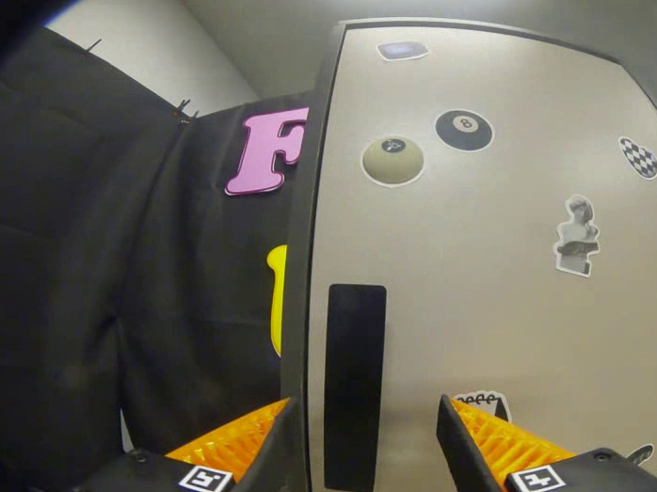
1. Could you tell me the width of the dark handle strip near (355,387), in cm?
3.3 cm
